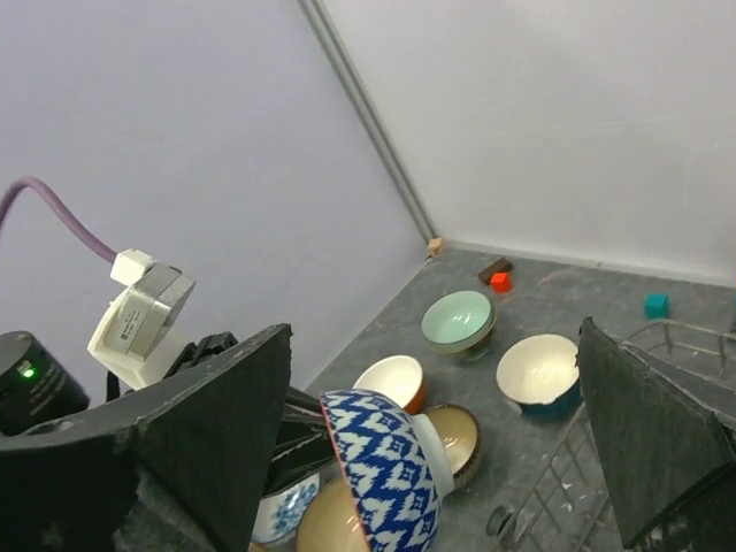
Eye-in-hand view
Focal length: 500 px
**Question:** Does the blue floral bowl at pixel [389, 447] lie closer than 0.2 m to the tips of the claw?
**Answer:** Yes

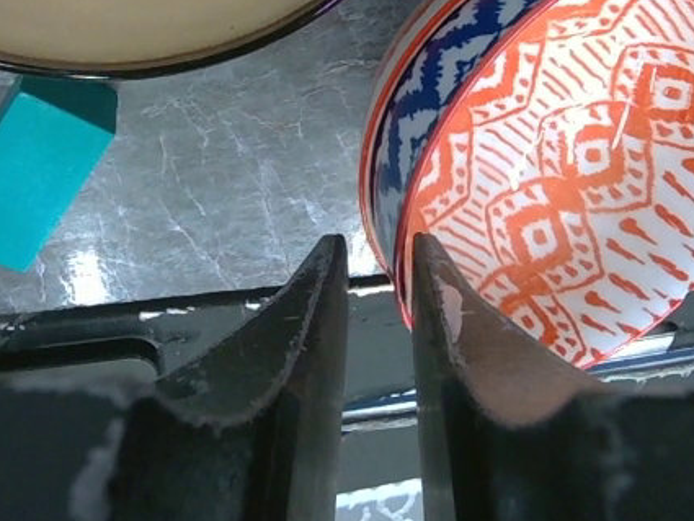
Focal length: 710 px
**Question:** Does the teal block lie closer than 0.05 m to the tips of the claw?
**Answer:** No

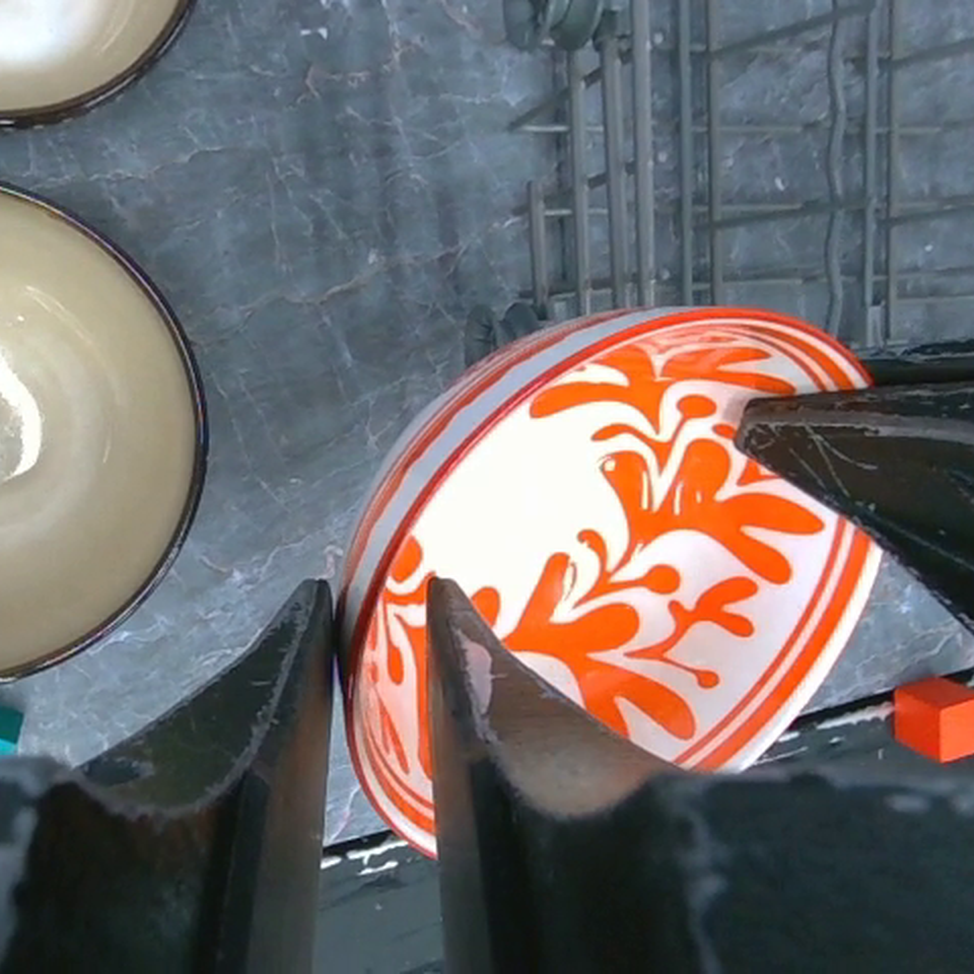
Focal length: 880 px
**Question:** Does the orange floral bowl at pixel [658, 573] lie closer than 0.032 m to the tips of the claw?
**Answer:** No

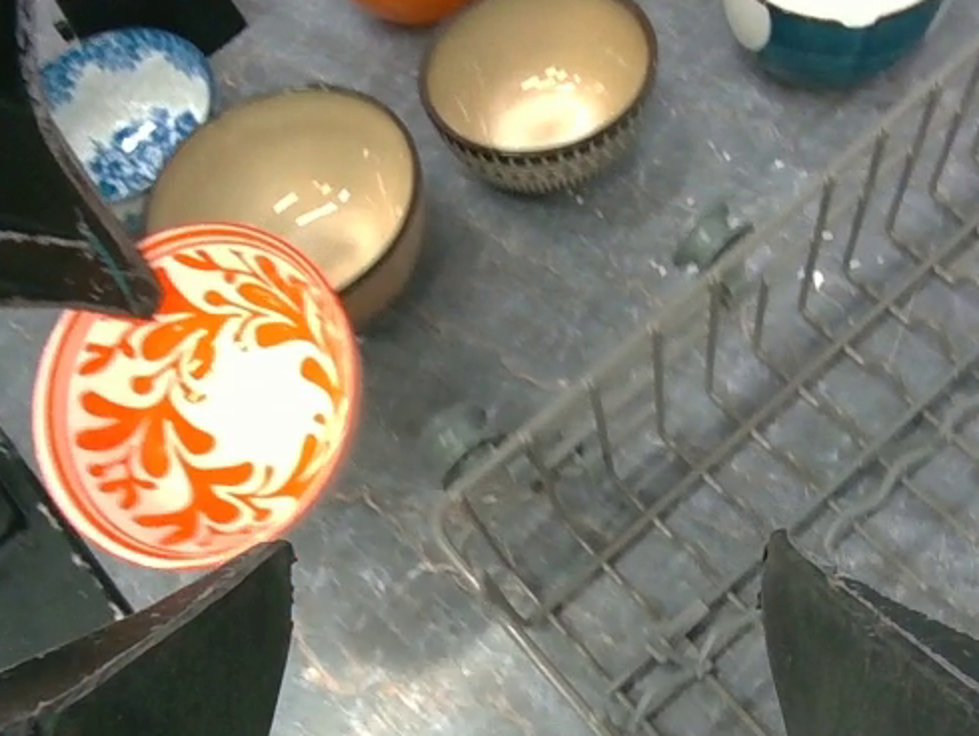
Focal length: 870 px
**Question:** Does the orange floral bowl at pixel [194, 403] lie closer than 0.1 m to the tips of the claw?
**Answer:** No

